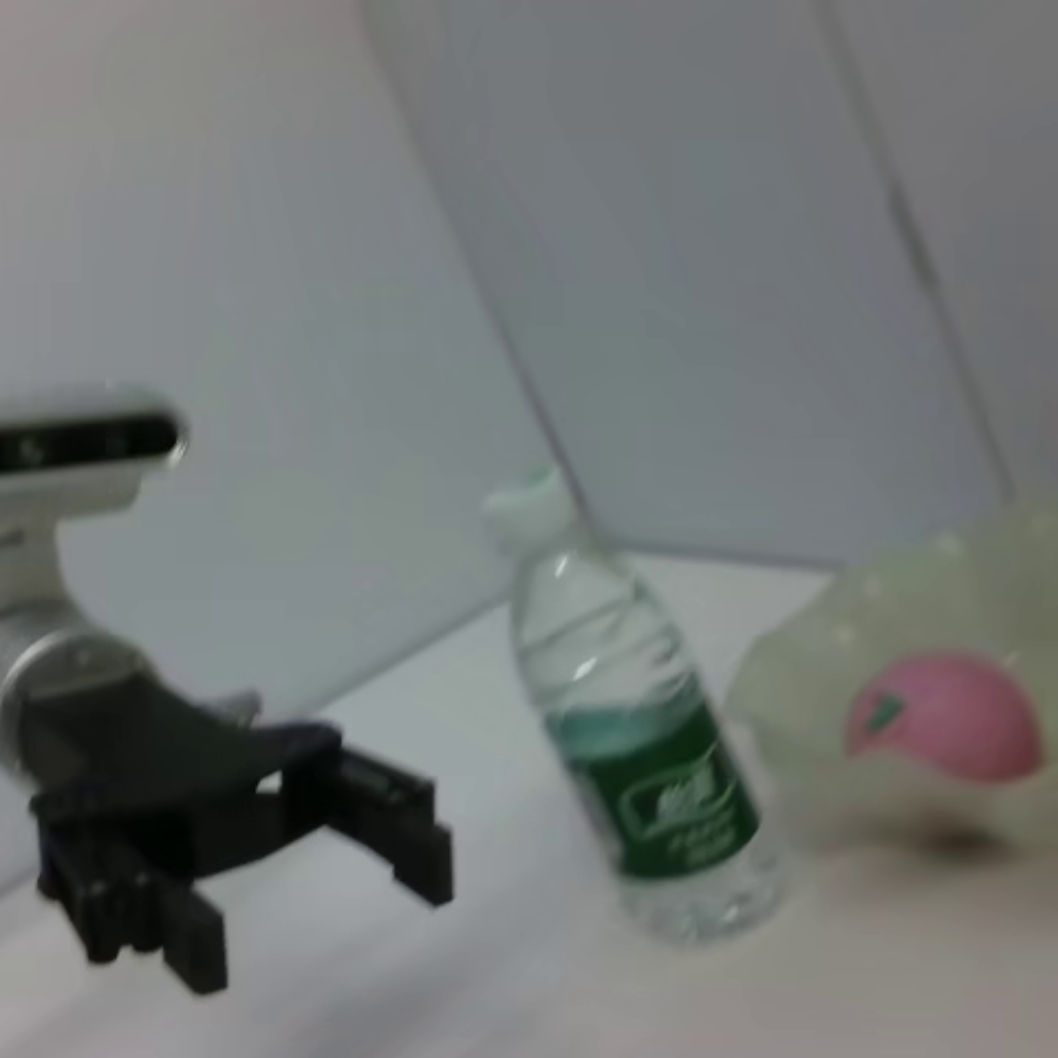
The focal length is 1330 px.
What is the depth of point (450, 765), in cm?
73.6
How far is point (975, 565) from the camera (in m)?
0.578
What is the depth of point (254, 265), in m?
0.901
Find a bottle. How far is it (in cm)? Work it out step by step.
Pixel: (609, 677)
Endpoints: (522, 486), (728, 933)
Apparent span = √((728 - 522)² + (933 - 486)²) = 492 px
Real span ≈ 17.8 cm
Depth = focal length · real span / apparent span = 1330 · 17.8 / 492 = 48.1 cm
